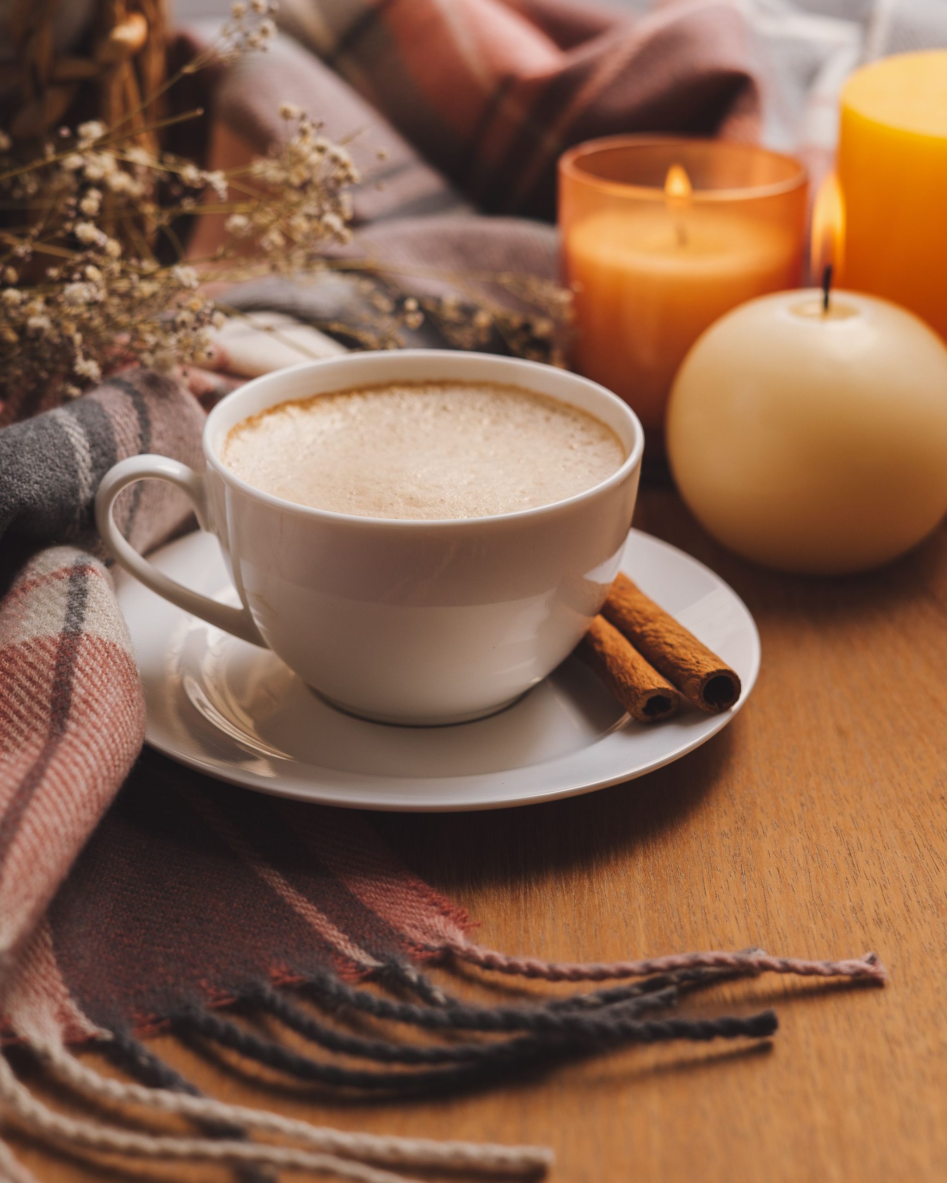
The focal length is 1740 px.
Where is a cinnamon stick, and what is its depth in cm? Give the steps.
Pixel: (671, 649)
Edges: (610, 590), (732, 705)
Apparent size = √((732 − 610)² + (705 − 590)²) = 168 px
True size ≈ 4.0 cm
Depth = focal length × true size / apparent size = 1740 × 4.0 / 168 = 41.4 cm
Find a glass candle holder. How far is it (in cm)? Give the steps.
Pixel: (670, 250)
Edges: (580, 373), (746, 146)
Apparent size = √((746 − 580)² + (373 − 146)²) = 281 px
True size ≈ 8.8 cm
Depth = focal length × true size / apparent size = 1740 × 8.8 / 281 = 54.5 cm
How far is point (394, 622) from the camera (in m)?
0.385
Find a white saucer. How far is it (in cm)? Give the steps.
Pixel: (396, 762)
Edges: (146, 700), (738, 705)
Apparent size = √((738 − 146)² + (705 − 700)²) = 592 px
True size ≈ 13.9 cm
Depth = focal length × true size / apparent size = 1740 × 13.9 / 592 = 40.9 cm
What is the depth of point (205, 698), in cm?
42.1
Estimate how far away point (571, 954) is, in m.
0.363
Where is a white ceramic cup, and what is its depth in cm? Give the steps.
Pixel: (399, 571)
Edges: (101, 533), (612, 576)
Apparent size = √((612 − 101)² + (576 − 533)²) = 513 px
True size ≈ 11.6 cm
Depth = focal length × true size / apparent size = 1740 × 11.6 / 513 = 39.3 cm
